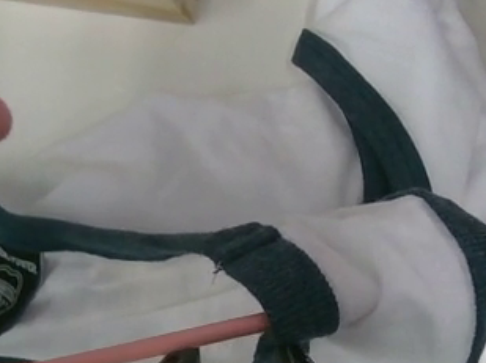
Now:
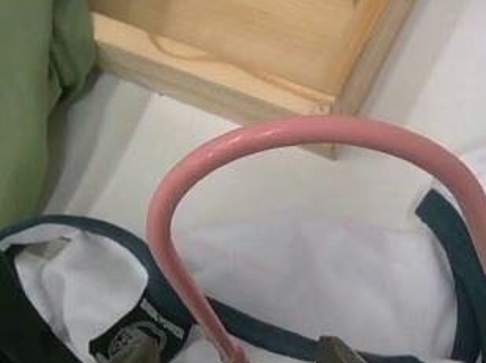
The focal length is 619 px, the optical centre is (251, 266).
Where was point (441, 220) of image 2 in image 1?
[321, 64]
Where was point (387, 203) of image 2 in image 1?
[260, 60]
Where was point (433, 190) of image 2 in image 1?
[305, 31]
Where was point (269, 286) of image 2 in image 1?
[140, 193]
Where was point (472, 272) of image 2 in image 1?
[367, 115]
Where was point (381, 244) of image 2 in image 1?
[263, 109]
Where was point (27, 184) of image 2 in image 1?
out of view
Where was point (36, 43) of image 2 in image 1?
out of view
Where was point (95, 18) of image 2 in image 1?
out of view
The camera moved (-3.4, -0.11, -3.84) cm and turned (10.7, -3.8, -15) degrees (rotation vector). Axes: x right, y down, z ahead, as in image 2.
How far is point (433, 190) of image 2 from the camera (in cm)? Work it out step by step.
Match in image 1: (305, 31)
Lens distortion: small
Without the rotation = (305, 31) rotated by (-10.7, 3.8, 15) degrees = (385, 179)
Disparity in x = 385 - 433 = -48 px
Pixels from centre = 385 - 251 = 134 px
Depth = (focal length * move right - pixels from centre * move ahead) / disparity = (619 * (-3.4) - 134 * (-3.84)) / (-48) = (-2104.6 - (-514.56)) / (-48) = -1590.04 / (-48) = 33.1 cm
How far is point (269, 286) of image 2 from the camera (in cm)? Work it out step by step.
Match in image 1: (140, 193)
Lens distortion: small
Without the rotation = (140, 193) rotated by (-10.7, 3.8, 15) degrees = (190, 287)
Disparity in x = 190 - 269 = -79 px
Pixels from centre = 190 - 251 = -61 px
Depth = (focal length * move right - pixels from centre * move ahead) / disparity = (619 * (-3.4) - (-61) * (-3.84)) / (-79) = (-2104.6 - 234.24) / (-79) = -2338.84 / (-79) = 29.6 cm
